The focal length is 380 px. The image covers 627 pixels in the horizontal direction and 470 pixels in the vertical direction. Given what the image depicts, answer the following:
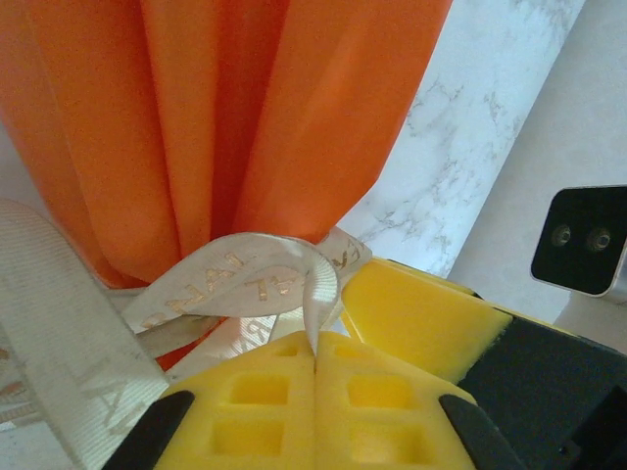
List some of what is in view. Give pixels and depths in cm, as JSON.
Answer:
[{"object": "cream ribbon", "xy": [245, 279], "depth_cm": 10.2}]

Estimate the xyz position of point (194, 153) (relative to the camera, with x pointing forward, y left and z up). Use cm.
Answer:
(8.2, 2.5, 1.7)

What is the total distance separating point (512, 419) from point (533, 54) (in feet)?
1.54

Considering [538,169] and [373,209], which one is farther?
[538,169]

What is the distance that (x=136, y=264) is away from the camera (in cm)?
9.6

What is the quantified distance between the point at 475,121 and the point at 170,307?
15.04 inches

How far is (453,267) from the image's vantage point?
0.66 m

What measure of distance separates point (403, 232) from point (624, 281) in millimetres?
256

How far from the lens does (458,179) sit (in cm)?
43.9

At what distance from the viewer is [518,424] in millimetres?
87

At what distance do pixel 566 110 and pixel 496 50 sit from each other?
0.28 m

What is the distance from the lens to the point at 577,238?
0.15 meters

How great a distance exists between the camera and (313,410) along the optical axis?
6.1cm

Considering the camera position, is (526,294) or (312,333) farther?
(526,294)

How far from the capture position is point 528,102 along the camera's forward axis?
50.3cm

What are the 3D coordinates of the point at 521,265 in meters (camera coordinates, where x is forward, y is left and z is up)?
(0.602, -0.331, -0.051)

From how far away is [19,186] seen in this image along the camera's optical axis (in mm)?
119
